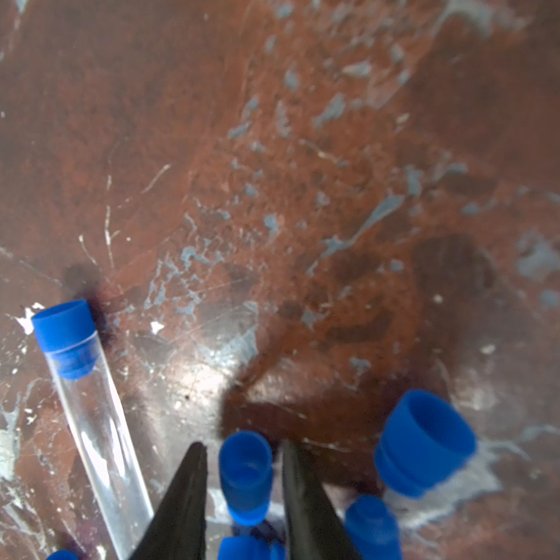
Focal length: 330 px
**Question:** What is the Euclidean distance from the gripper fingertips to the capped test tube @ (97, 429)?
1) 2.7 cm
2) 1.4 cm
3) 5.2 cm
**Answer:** 3

